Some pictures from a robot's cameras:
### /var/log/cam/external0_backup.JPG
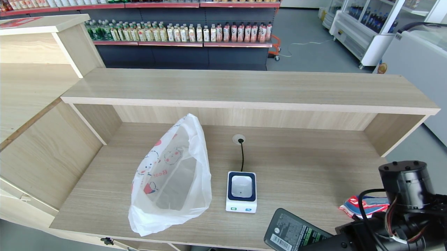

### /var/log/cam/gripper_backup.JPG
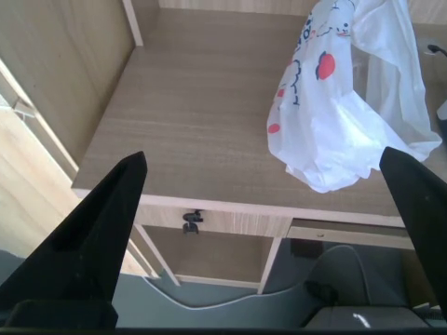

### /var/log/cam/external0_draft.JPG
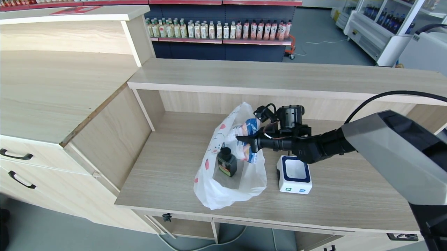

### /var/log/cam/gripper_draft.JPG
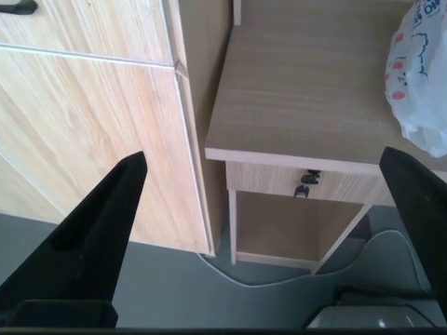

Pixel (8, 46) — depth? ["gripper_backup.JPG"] about 345 mm
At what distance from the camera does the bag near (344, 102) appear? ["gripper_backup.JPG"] about 300 mm
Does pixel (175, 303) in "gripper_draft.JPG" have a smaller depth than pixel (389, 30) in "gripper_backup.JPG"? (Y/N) N
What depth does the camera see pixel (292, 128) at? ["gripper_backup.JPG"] about 375 mm
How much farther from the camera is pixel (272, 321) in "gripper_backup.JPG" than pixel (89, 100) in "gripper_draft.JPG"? 495 mm
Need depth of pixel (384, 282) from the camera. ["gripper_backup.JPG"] about 1039 mm
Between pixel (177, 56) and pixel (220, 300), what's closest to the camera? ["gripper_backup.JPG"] pixel (177, 56)
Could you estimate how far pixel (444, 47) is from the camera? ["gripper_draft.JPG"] about 380 mm
